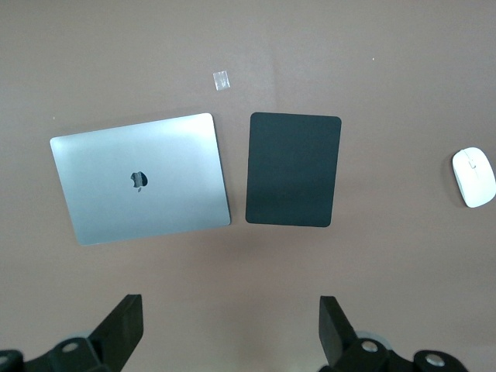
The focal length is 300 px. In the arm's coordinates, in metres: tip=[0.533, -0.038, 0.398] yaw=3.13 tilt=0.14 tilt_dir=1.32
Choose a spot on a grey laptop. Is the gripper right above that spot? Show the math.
Grey laptop: pixel (147, 178)
Spot straight below the gripper: (252, 173)
Error right in the picture ≈ -0.192 m
Error up in the picture ≈ -0.004 m
Picture right, in the arm's axes = (cos(yaw), sin(yaw)) = (cos(3.13), sin(3.13)) = (-1.000, 0.012)
Picture up, in the arm's axes = (-sin(yaw), cos(yaw)) = (-0.012, -1.000)
Move = error right × picture right + error up × picture up = -0.192 × (-1.000, 0.012) + (-0.004) × (-0.012, -1.000) = (0.192, 0.002) m
Goal = tip + move = (0.533, -0.038) + (0.192, 0.002) = (0.725, -0.036) m
Distance to move = √(0.192² + 0.002²) = 0.192 m
Lined up (within 0.02 m)? 0.192 ≥ 0.02, so no
